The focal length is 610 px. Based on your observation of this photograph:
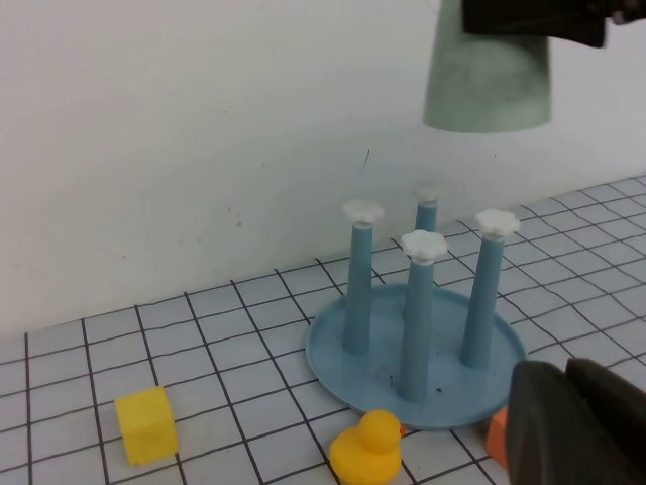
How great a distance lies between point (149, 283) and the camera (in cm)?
63.2

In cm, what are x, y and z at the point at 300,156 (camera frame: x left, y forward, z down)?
(2.6, 64.8, -9.7)

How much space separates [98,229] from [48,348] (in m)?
0.12

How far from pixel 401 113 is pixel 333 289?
209 mm

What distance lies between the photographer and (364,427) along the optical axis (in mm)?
427

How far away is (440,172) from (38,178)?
0.45 metres

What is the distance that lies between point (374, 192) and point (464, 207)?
148 mm

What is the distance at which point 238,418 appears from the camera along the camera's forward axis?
0.49 m

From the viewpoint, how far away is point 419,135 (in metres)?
0.71

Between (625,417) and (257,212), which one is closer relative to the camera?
(625,417)

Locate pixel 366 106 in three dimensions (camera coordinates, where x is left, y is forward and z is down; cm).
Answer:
(-4.5, 65.8, -15.1)

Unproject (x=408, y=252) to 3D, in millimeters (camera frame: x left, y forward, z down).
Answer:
(-59, 436, 3)

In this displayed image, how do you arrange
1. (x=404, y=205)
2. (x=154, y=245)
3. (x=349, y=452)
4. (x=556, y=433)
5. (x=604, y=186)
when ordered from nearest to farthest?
(x=556, y=433) → (x=349, y=452) → (x=154, y=245) → (x=404, y=205) → (x=604, y=186)

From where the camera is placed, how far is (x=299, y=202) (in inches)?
26.50

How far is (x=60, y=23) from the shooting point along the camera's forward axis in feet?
1.61

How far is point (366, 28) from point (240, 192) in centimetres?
20.7

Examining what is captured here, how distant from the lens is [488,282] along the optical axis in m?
0.49

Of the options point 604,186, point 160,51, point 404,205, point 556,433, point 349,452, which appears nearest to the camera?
point 556,433

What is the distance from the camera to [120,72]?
0.53 m

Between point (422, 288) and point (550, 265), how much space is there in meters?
0.31

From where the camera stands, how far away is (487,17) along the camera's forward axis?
354 millimetres

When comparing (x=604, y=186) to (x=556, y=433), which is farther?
(x=604, y=186)

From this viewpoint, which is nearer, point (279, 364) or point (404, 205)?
point (279, 364)
